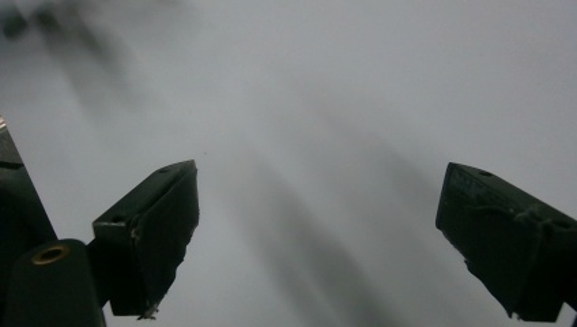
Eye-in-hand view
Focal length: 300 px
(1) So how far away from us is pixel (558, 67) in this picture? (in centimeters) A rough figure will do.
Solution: 20
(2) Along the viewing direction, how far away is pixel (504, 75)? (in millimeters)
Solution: 200
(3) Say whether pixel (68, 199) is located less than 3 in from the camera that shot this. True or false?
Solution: false
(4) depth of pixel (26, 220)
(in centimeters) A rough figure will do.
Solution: 20
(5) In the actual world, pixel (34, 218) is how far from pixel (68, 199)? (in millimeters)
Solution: 26
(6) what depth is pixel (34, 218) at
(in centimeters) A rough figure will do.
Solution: 20
